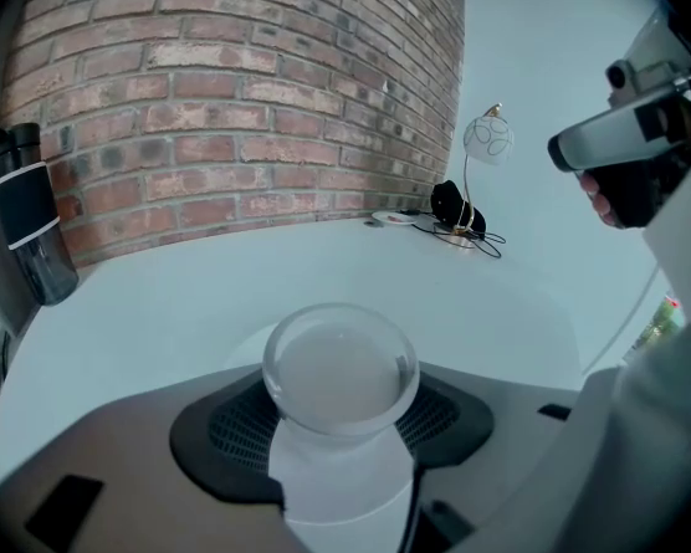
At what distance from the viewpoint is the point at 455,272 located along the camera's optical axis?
0.347m

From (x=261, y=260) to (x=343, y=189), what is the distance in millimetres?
321

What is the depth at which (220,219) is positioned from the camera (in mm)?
319

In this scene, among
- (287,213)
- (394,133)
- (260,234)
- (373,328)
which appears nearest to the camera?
(373,328)

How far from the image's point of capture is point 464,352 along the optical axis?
185 millimetres

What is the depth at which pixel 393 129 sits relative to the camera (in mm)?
480

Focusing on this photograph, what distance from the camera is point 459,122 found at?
66.1 cm

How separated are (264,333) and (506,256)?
0.721 meters

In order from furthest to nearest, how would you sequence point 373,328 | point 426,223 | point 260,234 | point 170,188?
point 426,223
point 260,234
point 170,188
point 373,328

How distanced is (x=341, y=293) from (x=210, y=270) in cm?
19.3

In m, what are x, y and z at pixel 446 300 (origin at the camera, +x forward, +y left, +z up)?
(0.264, -0.152, -0.036)

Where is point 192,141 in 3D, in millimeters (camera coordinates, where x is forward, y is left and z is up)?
(216, 256, 230)

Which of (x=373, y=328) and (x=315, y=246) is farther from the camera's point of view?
(x=315, y=246)

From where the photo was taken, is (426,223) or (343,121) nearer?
(343,121)

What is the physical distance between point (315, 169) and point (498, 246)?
70.3 centimetres

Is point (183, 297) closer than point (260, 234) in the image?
Yes

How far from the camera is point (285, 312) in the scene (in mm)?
199

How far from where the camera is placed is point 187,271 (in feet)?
0.728

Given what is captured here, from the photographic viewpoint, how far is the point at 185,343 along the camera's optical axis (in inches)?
5.40

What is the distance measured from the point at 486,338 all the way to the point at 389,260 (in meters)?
0.205

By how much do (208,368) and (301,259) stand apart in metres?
0.212

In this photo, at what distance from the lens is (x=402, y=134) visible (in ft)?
1.679

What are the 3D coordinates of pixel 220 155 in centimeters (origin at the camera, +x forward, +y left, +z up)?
(26.1, 22.2, 21.8)
